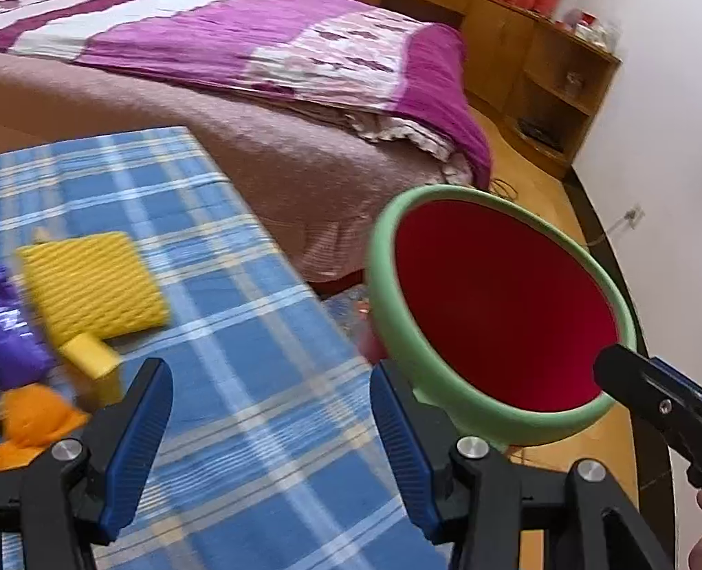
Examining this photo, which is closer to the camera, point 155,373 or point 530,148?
point 155,373

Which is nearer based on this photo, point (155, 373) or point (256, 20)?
point (155, 373)

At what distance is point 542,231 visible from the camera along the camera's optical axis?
1.311ft

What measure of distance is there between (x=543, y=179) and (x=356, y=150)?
1.851 meters

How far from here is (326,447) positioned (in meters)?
0.216

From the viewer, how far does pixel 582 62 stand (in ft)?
6.466

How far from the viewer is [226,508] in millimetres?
176

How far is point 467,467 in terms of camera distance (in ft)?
0.253

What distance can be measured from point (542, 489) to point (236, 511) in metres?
0.152

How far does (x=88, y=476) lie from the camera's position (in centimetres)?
6.4

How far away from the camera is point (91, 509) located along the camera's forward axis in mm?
58

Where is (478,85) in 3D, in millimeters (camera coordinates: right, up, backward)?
(915, 1314, -2555)

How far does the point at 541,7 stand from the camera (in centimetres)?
243.2

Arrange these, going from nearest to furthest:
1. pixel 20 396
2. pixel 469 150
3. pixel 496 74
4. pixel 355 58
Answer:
1. pixel 20 396
2. pixel 469 150
3. pixel 355 58
4. pixel 496 74

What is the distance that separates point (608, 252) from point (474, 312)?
1462 millimetres

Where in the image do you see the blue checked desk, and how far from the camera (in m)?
(213,354), 0.235 m

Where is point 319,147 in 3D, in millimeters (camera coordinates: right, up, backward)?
(-49, 230, -681)

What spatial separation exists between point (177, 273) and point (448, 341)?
0.354 metres
